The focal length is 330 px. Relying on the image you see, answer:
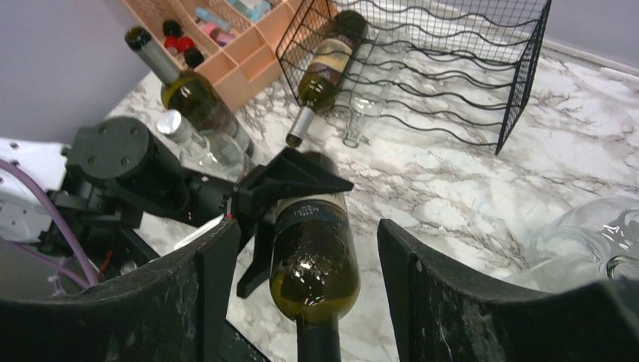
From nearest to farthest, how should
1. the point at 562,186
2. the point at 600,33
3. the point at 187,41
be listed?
the point at 562,186 → the point at 600,33 → the point at 187,41

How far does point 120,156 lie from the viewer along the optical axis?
256 mm

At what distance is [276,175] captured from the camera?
1.001 ft

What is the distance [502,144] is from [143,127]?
20.14 inches

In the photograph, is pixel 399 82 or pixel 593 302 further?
pixel 399 82

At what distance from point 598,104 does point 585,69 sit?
0.073 metres

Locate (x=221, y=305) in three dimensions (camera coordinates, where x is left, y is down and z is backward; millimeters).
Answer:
(37, 45, -120)

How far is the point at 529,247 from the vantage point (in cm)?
47.5

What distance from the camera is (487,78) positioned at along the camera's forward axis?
0.597m

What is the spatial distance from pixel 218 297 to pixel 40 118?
80.4cm

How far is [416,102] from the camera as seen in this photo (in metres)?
0.604

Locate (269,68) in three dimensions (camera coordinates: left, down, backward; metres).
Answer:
(0.104, -0.230, -0.656)

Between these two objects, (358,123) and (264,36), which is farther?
(264,36)

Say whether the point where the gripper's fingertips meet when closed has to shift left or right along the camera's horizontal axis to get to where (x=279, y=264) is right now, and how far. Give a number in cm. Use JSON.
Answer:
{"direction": "left", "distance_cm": 2.7}

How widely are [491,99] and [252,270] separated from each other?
0.509 metres

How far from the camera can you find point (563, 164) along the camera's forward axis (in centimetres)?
51.3

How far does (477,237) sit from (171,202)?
1.400 ft

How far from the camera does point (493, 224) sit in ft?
1.632

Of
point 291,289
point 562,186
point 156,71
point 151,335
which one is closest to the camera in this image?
point 151,335

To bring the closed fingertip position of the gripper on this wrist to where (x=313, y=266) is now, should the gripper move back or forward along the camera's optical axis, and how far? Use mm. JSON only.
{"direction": "forward", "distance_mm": 100}

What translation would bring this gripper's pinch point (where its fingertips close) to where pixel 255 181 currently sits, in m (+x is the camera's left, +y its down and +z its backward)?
(0.050, -0.020, -0.126)

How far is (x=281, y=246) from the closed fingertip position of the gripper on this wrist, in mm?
129

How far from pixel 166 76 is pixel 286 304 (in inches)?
13.08

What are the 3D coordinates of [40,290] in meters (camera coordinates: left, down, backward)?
(0.512, 0.196, -0.589)

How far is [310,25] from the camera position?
0.695 metres

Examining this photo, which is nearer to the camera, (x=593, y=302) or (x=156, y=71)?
(x=593, y=302)

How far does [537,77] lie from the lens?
579mm
